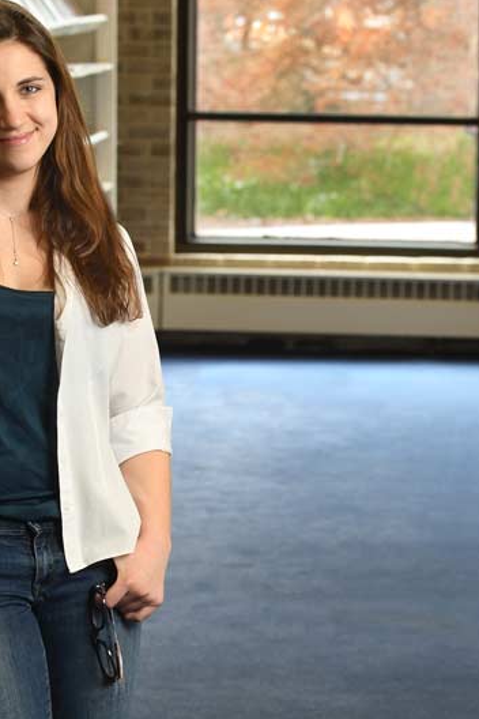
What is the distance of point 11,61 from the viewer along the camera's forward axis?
2726 millimetres

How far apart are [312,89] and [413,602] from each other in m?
5.58

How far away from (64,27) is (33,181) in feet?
22.0

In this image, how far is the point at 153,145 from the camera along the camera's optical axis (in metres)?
10.9

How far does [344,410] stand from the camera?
9.11 m

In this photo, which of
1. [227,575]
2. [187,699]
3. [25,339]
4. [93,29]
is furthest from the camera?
[93,29]

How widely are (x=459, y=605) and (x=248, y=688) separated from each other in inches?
39.0

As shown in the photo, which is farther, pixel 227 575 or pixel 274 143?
pixel 274 143

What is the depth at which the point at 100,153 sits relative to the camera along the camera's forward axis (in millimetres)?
10476

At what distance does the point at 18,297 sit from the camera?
271cm

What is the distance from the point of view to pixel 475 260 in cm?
1086

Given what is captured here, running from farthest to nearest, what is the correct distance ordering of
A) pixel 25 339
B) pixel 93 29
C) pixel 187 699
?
pixel 93 29
pixel 187 699
pixel 25 339

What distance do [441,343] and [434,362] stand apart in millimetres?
280

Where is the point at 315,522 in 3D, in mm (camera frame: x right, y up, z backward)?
(251, -541, -6898)

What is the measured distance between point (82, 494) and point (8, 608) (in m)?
0.18

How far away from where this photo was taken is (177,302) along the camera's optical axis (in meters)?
10.8

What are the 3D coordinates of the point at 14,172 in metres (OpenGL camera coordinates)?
(-0.30, 0.25, -2.76)

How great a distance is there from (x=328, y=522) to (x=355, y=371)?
3408mm

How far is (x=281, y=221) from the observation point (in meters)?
11.1

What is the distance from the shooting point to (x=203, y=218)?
11147 millimetres

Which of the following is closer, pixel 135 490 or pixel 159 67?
pixel 135 490

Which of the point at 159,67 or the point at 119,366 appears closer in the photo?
the point at 119,366

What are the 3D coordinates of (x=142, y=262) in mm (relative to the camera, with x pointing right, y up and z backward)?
(-504, 503, -10824)
